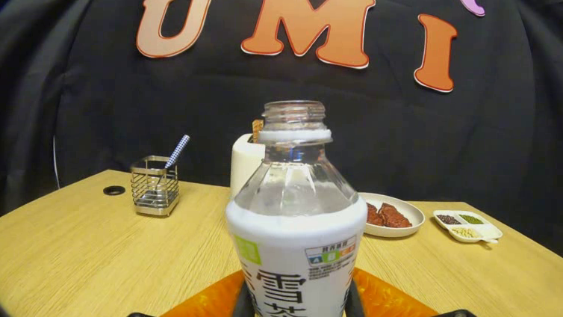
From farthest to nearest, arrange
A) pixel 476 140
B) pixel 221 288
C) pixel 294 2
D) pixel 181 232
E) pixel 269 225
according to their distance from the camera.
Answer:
pixel 476 140 → pixel 294 2 → pixel 181 232 → pixel 221 288 → pixel 269 225

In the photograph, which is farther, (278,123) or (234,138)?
(234,138)

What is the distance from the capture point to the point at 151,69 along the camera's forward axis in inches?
23.78

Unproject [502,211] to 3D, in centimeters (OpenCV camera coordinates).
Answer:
(96.2, 25.8, 72.0)

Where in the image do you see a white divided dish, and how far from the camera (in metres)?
(467, 226), 0.395 metres

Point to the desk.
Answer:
(63, 254)

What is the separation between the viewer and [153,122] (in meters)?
0.639

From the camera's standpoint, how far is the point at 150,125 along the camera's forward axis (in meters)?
0.641

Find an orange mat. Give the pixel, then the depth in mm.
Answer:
[391, 303], 87 mm

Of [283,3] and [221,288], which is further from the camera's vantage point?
[283,3]

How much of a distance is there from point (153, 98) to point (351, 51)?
571 millimetres

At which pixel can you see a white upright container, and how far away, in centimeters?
(245, 163), 32.2 centimeters

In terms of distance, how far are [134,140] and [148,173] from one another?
0.372 metres

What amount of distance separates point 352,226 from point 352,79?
0.605 metres

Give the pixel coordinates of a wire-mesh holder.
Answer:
(154, 186)

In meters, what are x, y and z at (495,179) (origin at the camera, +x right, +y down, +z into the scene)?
(0.841, 0.085, 0.690)

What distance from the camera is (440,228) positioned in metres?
0.422

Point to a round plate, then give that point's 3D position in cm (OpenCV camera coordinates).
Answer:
(406,207), at (28.1, 12.6, 49.2)

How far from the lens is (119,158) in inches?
26.27

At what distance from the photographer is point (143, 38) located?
58.1 centimetres

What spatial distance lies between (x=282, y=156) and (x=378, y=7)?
2.468 feet

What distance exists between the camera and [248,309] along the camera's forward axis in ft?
0.325

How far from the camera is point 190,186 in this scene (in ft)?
1.858
